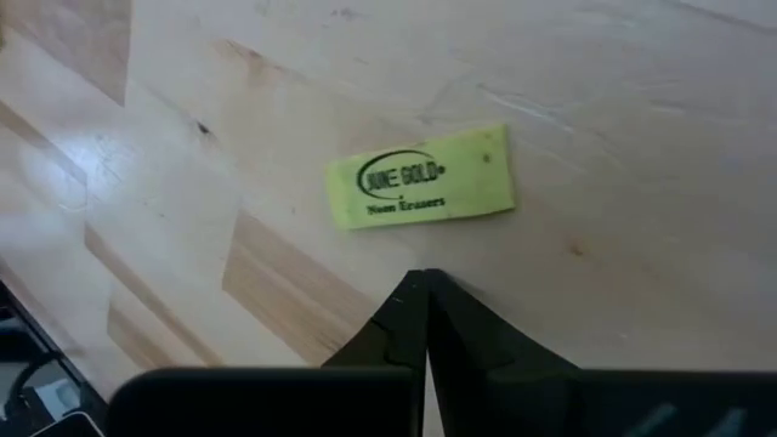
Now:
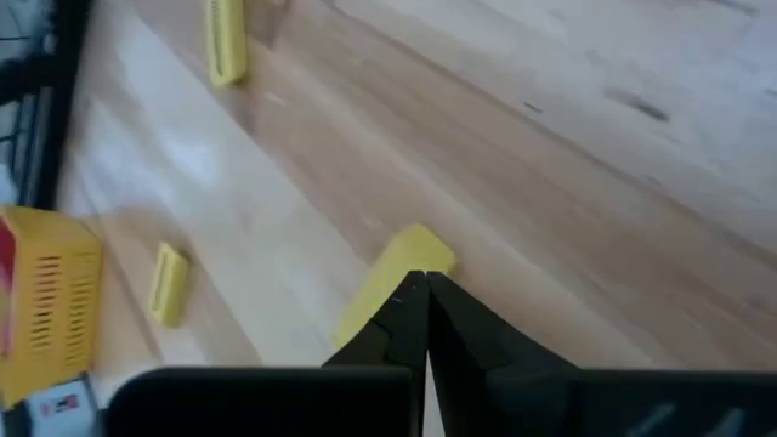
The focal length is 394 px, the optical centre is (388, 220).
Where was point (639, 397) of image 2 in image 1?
on the gripper
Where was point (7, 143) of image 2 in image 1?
out of view
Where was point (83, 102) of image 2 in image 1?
out of view
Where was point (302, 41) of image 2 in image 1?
out of view
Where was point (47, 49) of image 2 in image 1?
out of view
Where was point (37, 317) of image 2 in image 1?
out of view
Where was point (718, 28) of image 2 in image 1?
out of view
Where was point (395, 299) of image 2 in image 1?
on the gripper
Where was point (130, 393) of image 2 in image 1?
on the gripper
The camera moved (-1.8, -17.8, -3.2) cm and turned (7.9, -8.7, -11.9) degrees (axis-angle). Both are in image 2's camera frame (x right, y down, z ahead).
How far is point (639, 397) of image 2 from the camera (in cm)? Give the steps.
Same point in image 1: it moves with the camera, so can't triangulate
Depth by eye ≈ 3.5 cm
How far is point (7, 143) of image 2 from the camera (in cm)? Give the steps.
Same point in image 1: out of view, so can't triangulate
Depth by eye ≈ 51.0 cm
